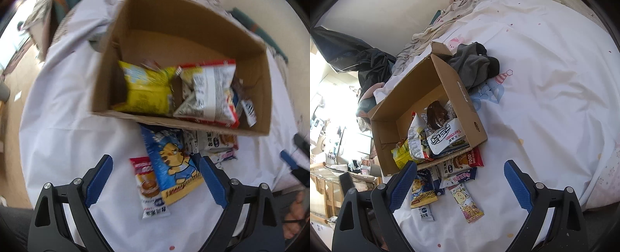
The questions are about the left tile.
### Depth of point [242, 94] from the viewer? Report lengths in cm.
16.7 centimeters.

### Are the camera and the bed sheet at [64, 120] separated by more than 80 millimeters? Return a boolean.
True

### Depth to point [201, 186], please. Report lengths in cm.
17.2 centimeters.

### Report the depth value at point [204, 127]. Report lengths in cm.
12.7 centimeters.

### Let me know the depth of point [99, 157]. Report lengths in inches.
6.1 inches.

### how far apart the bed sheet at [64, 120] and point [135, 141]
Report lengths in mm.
126 millimeters.

